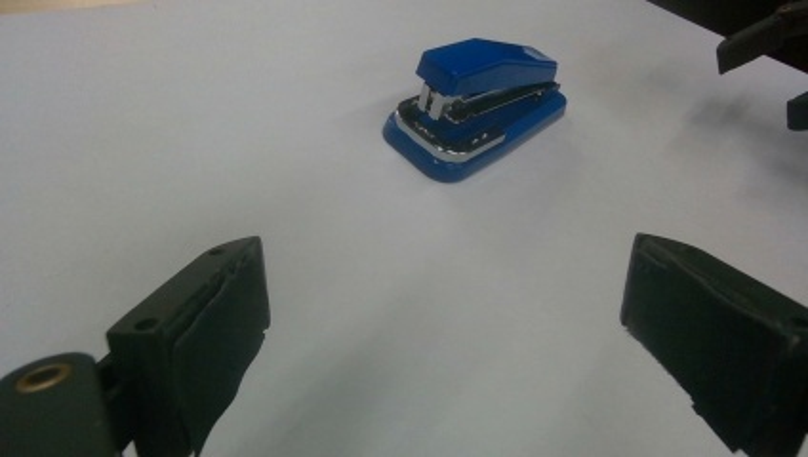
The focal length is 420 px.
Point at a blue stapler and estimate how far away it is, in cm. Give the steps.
Location: (488, 99)
Edge pixels: (396, 148), (539, 53)
Size in the image = √((539 − 396)² + (148 − 53)²) = 172 px
Actual size ≈ 10.3 cm
Depth = focal length × actual size ÷ size in the image = 420 × 10.3 ÷ 172 = 25.2 cm
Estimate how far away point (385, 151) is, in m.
0.231
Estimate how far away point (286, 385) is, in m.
0.144
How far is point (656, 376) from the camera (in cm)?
17.2
